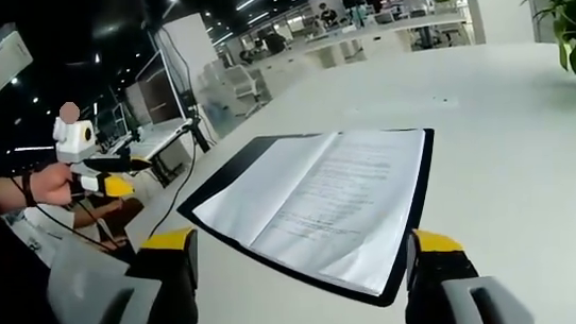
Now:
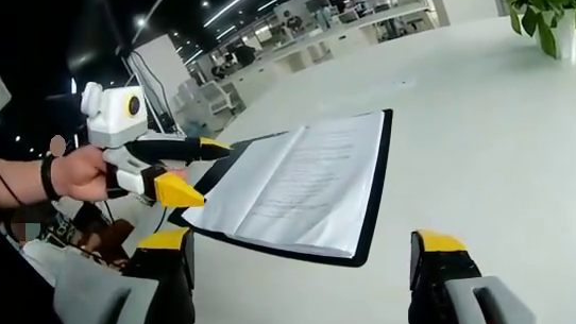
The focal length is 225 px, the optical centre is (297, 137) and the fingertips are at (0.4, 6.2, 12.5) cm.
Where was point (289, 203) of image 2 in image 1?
[315, 221]
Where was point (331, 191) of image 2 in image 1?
[364, 216]
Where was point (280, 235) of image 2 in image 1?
[302, 258]
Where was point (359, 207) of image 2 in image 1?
[394, 241]
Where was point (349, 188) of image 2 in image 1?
[384, 217]
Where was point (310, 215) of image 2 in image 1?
[339, 241]
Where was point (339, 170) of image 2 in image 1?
[374, 192]
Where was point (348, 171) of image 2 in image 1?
[383, 195]
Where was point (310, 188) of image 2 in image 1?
[340, 208]
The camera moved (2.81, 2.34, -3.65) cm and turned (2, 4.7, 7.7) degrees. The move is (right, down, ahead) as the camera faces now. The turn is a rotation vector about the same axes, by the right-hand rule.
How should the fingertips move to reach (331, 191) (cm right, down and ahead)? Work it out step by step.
Same point in image 1: (364, 216)
Lens distortion: too large to triangulate
Depth ≈ 29.7 cm
Right of the camera ≈ 4.6 cm
Down from the camera ≈ 7.3 cm
From the fingertips = (right, down, depth) − fingertips = (4.6, 7.3, 29.7) − (0.4, 6.2, 12.5) = (4.2, 1.1, 17.2) cm
If I closed now, would that point be between the fingertips? no
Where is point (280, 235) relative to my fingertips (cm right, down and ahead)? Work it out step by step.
Same point in image 1: (302, 258)
Lens distortion: too large to triangulate
Depth ≈ 26.7 cm
Right of the camera ≈ -2.2 cm
Down from the camera ≈ 12.4 cm
From the fingertips = (right, down, depth) − fingertips = (-2.2, 12.4, 26.7) − (0.4, 6.2, 12.5) = (-2.6, 6.2, 14.2) cm
If I closed now, would that point be between the fingertips? no
